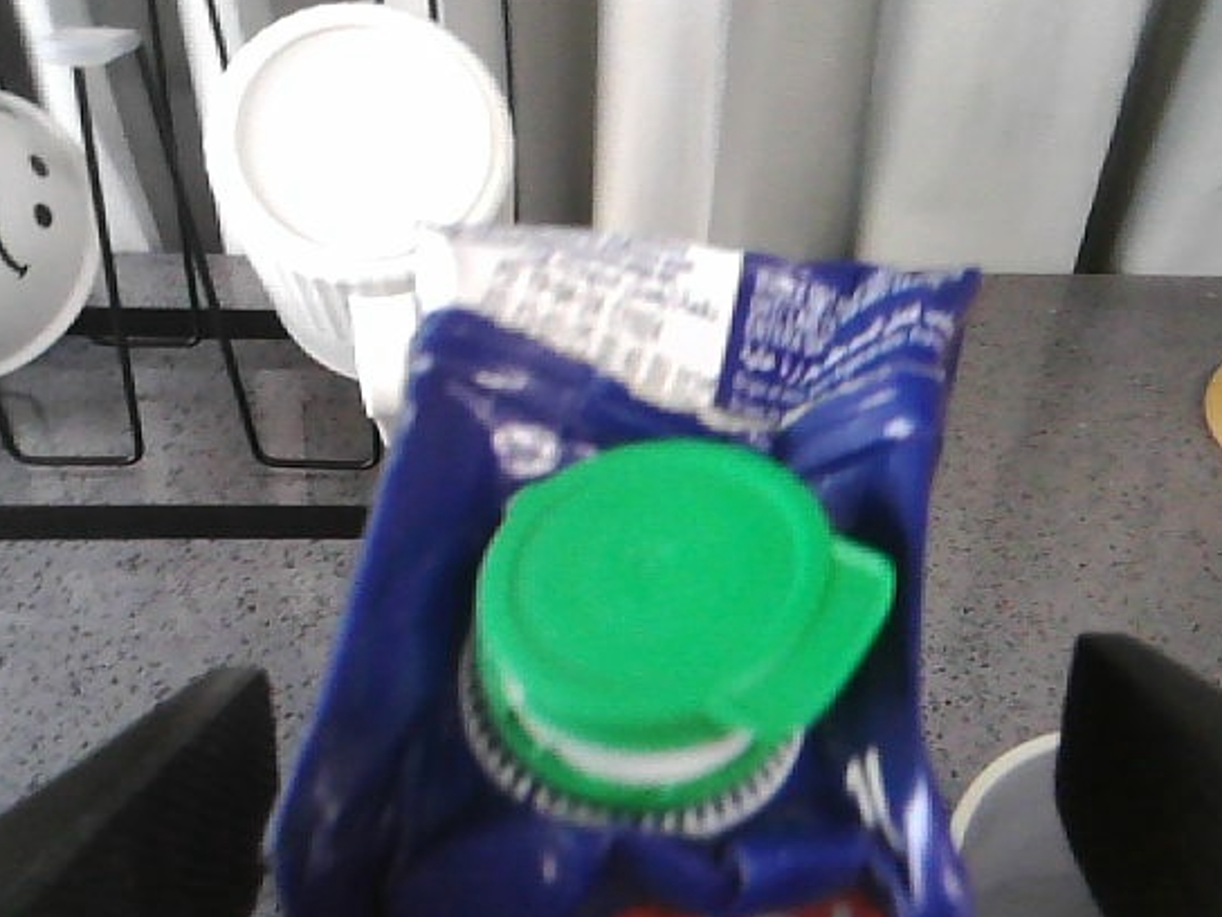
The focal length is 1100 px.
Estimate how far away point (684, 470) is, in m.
0.10
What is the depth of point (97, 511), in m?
0.39
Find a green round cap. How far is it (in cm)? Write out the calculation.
Position in the image: (679, 612)
Edge pixels: (524, 761), (789, 474)
Size in the image = √((789 - 524)² + (761 - 474)²) = 391 px
Actual size ≈ 3.4 cm
Depth = focal length × actual size / size in the image = 1100 × 3.4 / 391 = 9.6 cm
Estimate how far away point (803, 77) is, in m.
0.49
